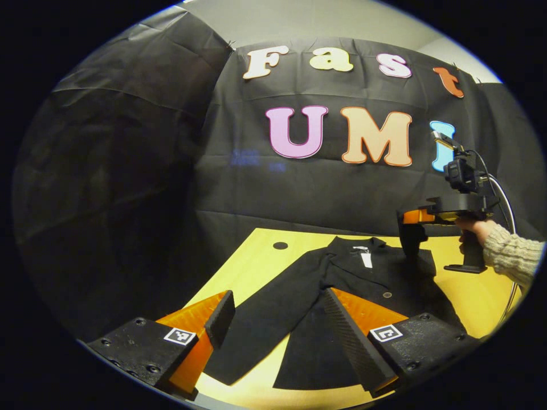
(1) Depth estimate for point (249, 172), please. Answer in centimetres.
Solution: 88.8 centimetres
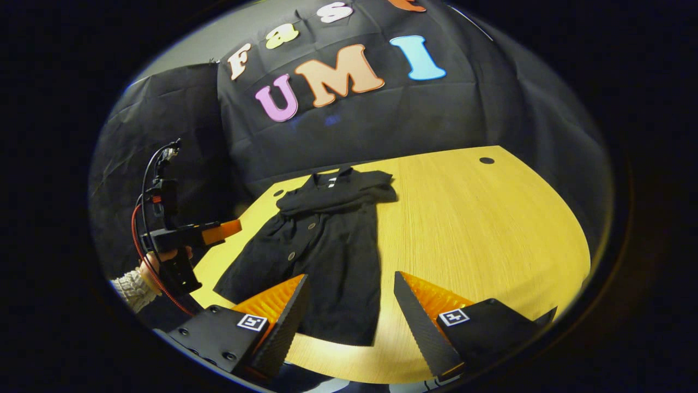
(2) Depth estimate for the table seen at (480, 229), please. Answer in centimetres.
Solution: 27.2 centimetres
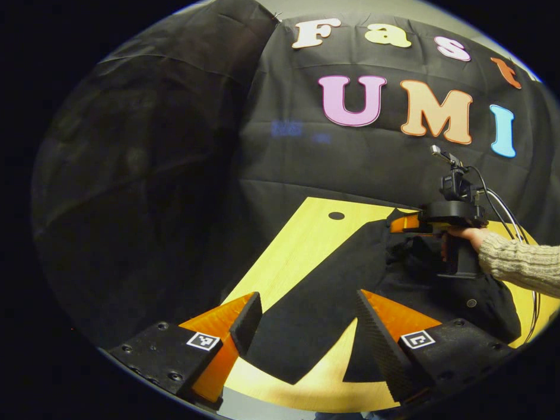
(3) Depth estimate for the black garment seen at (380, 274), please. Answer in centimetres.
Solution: 29.0 centimetres
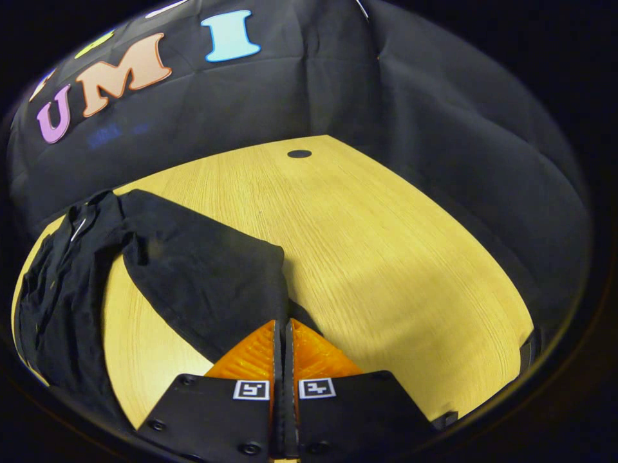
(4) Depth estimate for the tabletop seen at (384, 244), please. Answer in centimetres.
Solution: 24.3 centimetres
